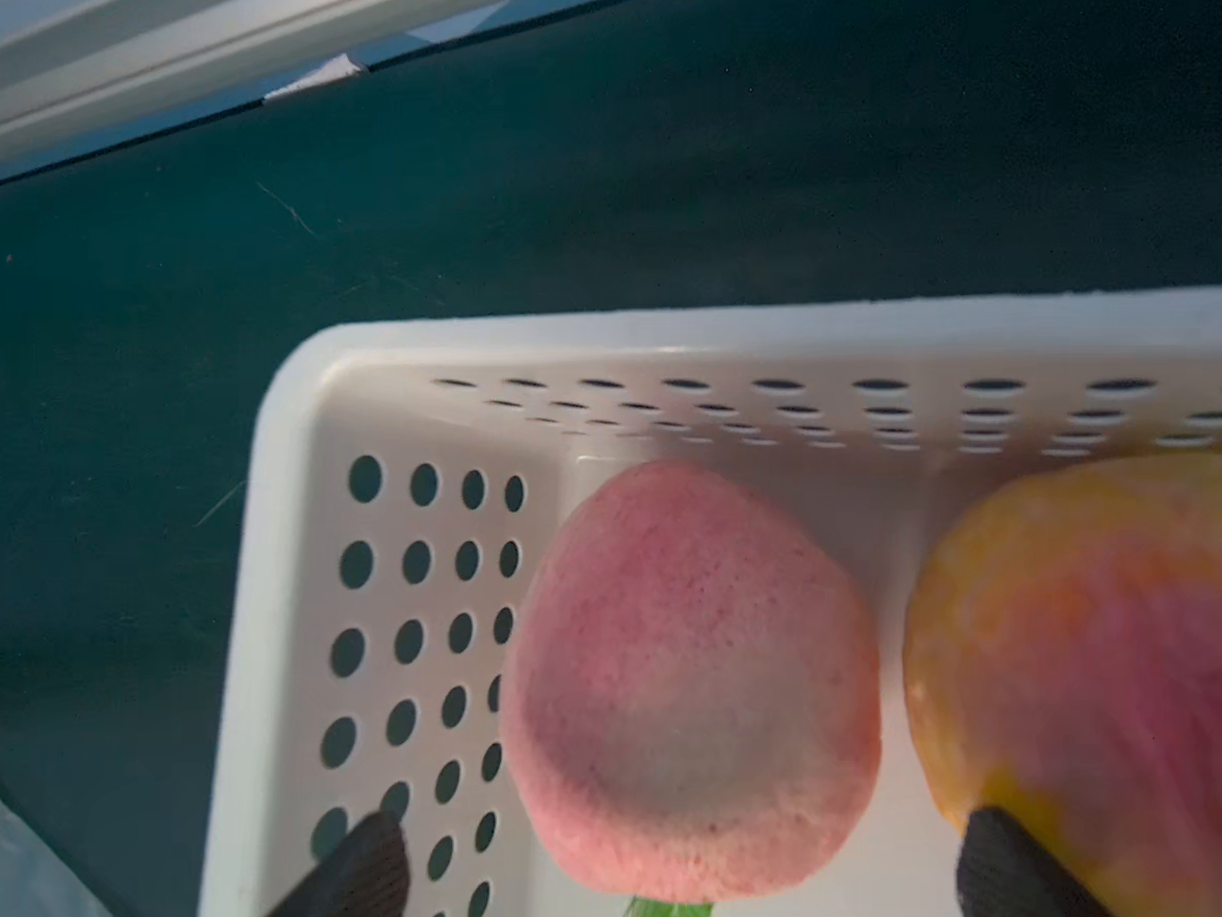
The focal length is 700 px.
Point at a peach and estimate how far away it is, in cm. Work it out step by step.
Position in the image: (688, 678)
Edge pixels: (502, 682), (878, 682)
Size in pixels = 878 − 502 = 376 px
Physical size ≈ 6.3 cm
Distance = focal length × physical size / size in pixels = 700 × 6.3 / 376 = 11.7 cm
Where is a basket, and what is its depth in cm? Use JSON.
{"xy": [262, 657], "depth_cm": 11.6}
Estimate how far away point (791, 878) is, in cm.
10.7
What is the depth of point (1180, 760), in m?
0.085
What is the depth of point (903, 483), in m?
0.154
